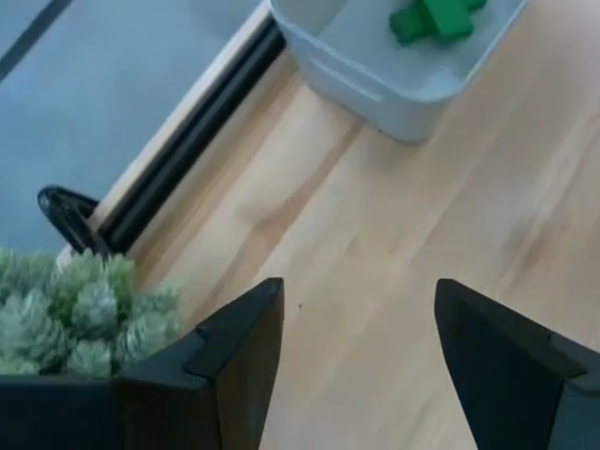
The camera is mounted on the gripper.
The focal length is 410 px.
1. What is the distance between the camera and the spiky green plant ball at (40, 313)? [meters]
0.18 meters
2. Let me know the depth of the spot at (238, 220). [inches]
12 inches
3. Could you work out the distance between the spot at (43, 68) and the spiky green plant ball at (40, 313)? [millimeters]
1580 millimeters
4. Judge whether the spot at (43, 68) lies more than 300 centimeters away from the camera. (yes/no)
No
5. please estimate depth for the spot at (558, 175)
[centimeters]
28 centimeters
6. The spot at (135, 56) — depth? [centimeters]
138 centimeters
